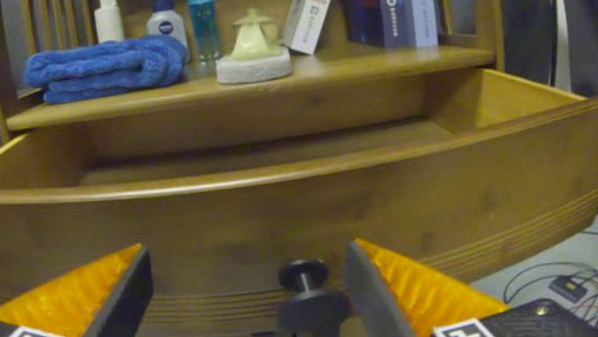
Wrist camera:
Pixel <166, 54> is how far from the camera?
Roughly 0.360 meters.
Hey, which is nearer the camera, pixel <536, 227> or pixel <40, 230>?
Pixel <40, 230>, it seems.
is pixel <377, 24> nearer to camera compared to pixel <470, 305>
no
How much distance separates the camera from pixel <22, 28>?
0.549 meters or so.
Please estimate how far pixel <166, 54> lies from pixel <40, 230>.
approx 0.264 meters
